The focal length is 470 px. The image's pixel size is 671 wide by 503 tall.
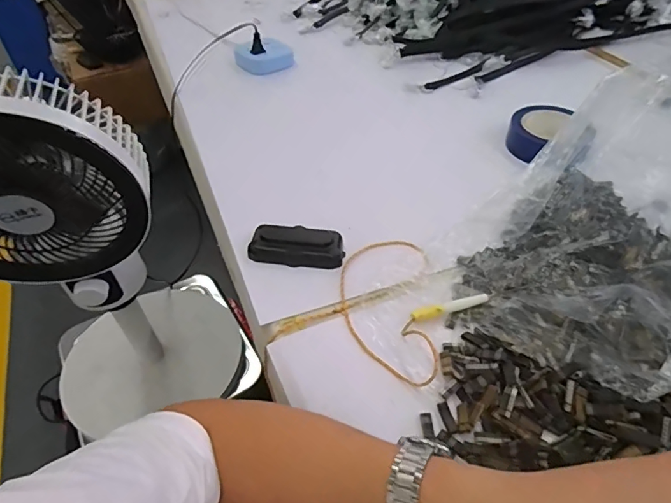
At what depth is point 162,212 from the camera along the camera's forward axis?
6.769ft

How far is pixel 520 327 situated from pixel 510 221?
0.15 metres

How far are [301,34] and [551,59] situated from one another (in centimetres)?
52.9

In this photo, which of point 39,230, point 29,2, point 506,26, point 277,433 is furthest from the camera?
point 29,2

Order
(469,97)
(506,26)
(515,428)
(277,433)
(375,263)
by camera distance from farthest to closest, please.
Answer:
(506,26) > (469,97) > (375,263) > (515,428) > (277,433)

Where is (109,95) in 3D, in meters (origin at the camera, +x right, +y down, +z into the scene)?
(-0.761, -0.528, 1.594)

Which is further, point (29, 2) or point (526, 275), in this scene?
point (29, 2)

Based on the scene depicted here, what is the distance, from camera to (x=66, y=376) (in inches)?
30.22

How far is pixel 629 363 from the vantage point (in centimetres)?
41.1

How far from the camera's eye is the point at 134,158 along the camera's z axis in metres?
0.46

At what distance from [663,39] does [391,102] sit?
1.936 ft

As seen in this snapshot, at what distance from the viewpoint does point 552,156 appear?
1.721ft

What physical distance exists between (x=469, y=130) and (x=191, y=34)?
84.0 centimetres

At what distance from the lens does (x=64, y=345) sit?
0.81 meters

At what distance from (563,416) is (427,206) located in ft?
1.74

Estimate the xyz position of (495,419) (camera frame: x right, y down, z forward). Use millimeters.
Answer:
(137, 144, 400)

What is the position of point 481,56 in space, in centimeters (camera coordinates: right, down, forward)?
(28.9, -38.4, 92.3)

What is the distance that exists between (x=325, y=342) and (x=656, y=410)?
0.928 feet

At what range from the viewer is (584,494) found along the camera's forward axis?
0.26 m

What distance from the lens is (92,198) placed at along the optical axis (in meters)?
0.57

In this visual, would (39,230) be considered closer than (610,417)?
No

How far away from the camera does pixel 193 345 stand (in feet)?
2.58

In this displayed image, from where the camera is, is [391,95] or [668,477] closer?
[668,477]
